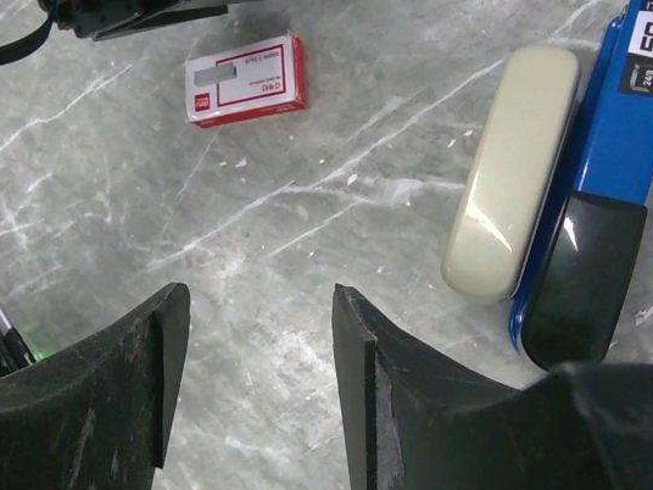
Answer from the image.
- Quick check: the red-and-white staple box wider than 2.6 in? Write 1 for yes and 0 for no.
- 0
- Find the distance between the red-and-white staple box and the camera.
- Maybe 11.4 in.
- In the actual world, the stapler near (630, 126) is how far from the red-and-white staple box near (245, 78)?
- Around 7.2 in, point to point.
